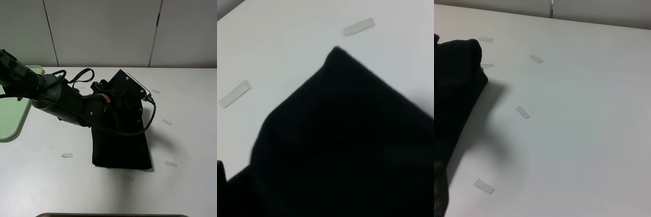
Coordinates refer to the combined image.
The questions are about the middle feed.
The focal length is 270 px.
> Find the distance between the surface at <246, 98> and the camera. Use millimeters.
About 254 millimeters
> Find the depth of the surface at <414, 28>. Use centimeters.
About 24.9 centimeters
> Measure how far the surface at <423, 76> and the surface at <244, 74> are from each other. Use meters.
About 0.167 meters
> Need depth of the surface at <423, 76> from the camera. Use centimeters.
About 21.7 centimeters
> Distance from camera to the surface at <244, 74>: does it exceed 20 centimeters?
Yep
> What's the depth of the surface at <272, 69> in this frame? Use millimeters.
About 266 millimeters
